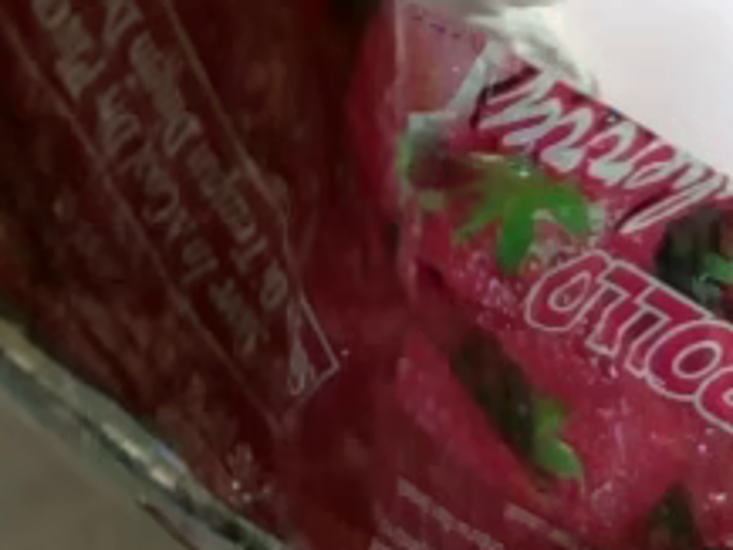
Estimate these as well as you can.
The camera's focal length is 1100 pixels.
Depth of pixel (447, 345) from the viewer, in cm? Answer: The depth is 8.6 centimeters.
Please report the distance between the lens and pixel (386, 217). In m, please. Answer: Approximately 0.085 meters.
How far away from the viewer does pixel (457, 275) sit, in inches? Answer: Its depth is about 3.4 inches.
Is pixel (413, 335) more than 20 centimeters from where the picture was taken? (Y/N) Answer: N.
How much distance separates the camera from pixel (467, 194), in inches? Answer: Its depth is about 3.5 inches.
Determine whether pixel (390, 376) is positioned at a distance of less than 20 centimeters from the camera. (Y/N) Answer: Y.
